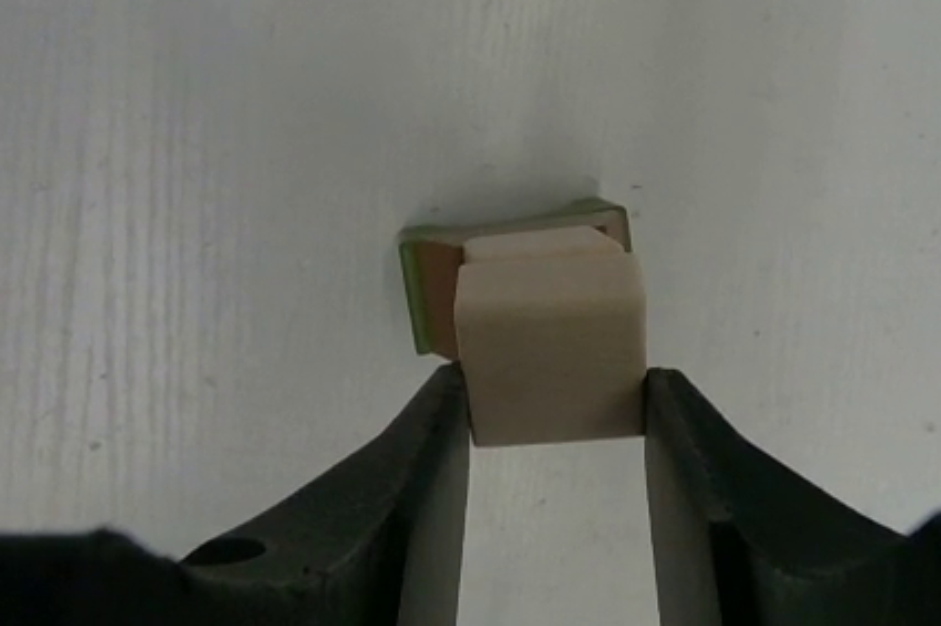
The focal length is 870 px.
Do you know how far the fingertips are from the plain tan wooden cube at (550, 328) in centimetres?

0.6 centimetres

